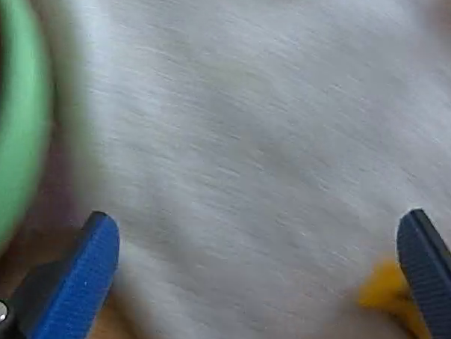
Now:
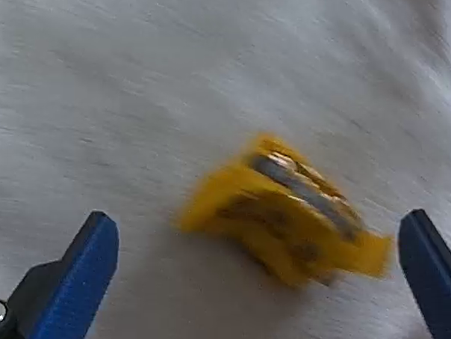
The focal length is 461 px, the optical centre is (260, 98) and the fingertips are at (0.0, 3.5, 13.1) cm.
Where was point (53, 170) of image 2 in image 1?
[250, 247]
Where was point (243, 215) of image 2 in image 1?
[410, 298]
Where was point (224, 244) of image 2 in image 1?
[388, 320]
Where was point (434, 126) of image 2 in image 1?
out of view
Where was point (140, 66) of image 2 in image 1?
[329, 167]
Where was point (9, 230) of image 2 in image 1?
[207, 293]
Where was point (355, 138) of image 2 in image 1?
out of view
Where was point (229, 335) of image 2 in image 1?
out of view
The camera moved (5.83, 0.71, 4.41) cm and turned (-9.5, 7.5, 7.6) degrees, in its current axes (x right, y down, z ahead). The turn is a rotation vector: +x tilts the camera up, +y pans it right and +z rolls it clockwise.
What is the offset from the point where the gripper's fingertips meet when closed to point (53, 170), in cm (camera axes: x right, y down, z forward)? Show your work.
Same point in image 1: (250, 247)
Lens distortion: too large to triangulate
Depth by eye ~ 16.9 cm
Right of the camera ~ -8.2 cm
Down from the camera ~ 2.9 cm
From the fingertips = (right, down, depth) - fingertips = (-8.2, 2.9, 16.9) - (0.0, 3.5, 13.1) = (-8.2, -0.6, 3.8) cm
Between the fingers? no
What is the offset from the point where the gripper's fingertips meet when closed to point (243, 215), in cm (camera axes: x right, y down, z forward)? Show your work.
Same point in image 1: (410, 298)
Lens distortion: too large to triangulate
Depth by eye ~ 16.7 cm
Right of the camera = (x - centre x) * depth / focal length = (243 - 260) * 16.7 / 461 = -0.6 cm
Down from the camera = (y - centre y) * depth / focal length = (215 - 98) * 16.7 / 461 = 4.2 cm
From the fingertips = (right, down, depth) - fingertips = (-0.6, 4.2, 16.7) - (0.0, 3.5, 13.1) = (-0.6, 0.7, 3.6) cm
Between the fingers? no
